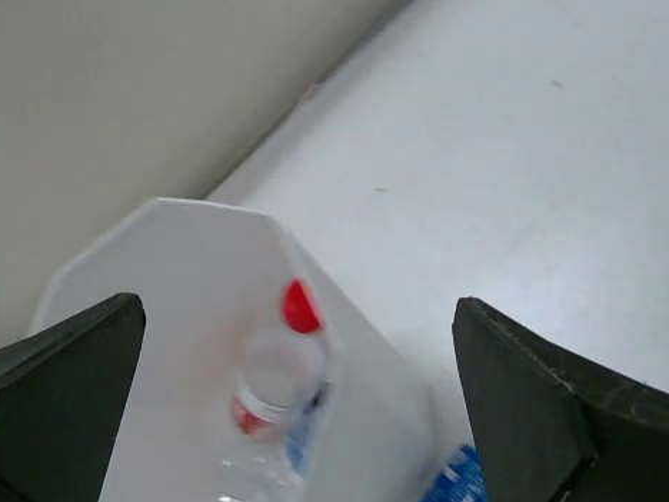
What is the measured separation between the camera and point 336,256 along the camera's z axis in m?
0.598

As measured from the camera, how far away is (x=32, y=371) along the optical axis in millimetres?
93

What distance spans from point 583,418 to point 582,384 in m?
0.012

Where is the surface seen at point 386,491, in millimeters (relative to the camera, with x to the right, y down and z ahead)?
(38, 174, 408)

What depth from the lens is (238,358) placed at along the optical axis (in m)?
0.439

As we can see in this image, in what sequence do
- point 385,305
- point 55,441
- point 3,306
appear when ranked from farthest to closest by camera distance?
point 3,306 → point 385,305 → point 55,441

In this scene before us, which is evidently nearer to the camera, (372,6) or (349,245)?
(349,245)

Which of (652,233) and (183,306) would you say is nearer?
(183,306)

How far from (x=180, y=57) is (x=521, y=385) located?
1.876 feet

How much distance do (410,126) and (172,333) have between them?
1.159 feet

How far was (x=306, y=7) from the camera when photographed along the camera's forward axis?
0.639 meters

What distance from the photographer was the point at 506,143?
56.1 centimetres

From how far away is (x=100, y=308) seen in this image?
0.422 ft

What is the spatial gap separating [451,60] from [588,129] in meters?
0.172

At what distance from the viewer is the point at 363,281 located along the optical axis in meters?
0.575

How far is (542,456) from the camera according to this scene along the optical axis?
0.299ft

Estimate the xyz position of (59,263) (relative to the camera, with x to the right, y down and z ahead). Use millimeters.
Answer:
(-334, 16, 666)

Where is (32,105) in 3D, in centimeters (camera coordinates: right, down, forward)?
(-29.0, -14.0, 52.3)

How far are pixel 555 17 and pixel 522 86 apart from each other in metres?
0.085

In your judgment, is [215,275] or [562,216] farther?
[562,216]

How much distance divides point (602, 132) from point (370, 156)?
0.231 metres

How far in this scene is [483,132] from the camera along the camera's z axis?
22.66 inches

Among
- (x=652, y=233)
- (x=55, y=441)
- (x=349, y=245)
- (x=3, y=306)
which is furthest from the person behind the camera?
(x=3, y=306)
